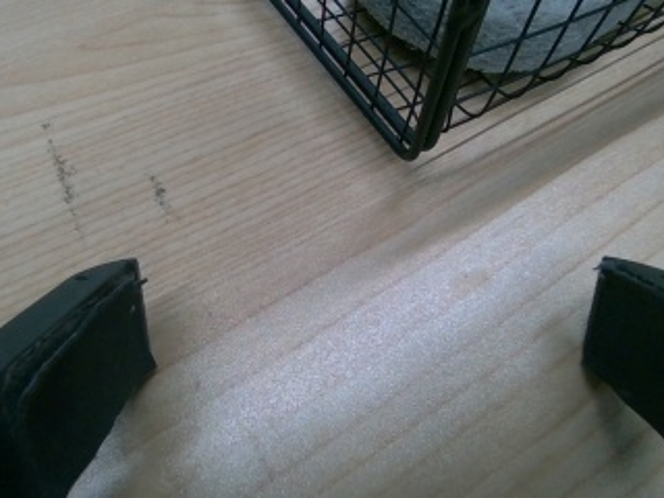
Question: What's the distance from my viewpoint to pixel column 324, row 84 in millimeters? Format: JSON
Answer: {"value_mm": 135}

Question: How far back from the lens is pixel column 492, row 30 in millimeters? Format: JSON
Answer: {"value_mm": 119}

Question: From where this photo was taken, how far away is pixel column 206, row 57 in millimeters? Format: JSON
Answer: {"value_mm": 139}

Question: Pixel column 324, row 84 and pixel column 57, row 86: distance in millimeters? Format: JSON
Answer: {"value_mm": 81}

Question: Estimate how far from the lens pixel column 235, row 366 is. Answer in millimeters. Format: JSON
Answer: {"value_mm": 97}

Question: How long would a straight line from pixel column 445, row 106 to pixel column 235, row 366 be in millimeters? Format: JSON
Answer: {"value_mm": 72}

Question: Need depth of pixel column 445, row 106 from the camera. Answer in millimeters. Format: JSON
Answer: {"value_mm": 97}

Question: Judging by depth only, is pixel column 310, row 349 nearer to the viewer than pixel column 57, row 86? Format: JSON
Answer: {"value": true}

